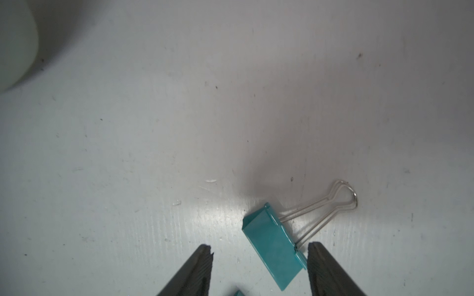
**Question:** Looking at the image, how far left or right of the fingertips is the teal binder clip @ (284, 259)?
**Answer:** Right: 2.5 cm

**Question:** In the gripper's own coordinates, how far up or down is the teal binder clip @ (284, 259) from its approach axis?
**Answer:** Down: 3.0 cm

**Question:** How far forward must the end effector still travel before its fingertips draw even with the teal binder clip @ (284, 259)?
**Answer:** 1.3 cm

